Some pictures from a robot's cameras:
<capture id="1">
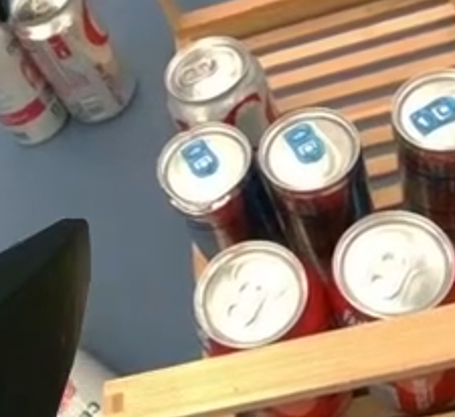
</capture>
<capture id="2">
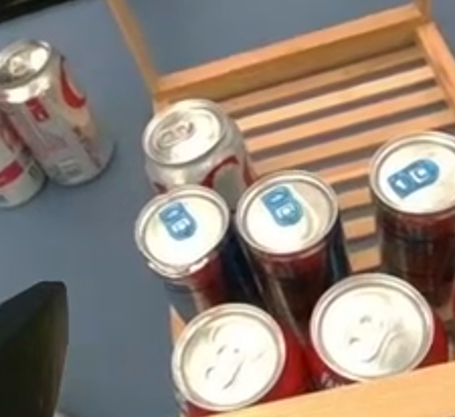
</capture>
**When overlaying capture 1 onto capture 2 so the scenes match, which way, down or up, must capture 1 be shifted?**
down

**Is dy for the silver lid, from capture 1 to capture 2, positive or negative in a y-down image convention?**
positive

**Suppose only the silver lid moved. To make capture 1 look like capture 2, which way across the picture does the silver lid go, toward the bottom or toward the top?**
toward the bottom

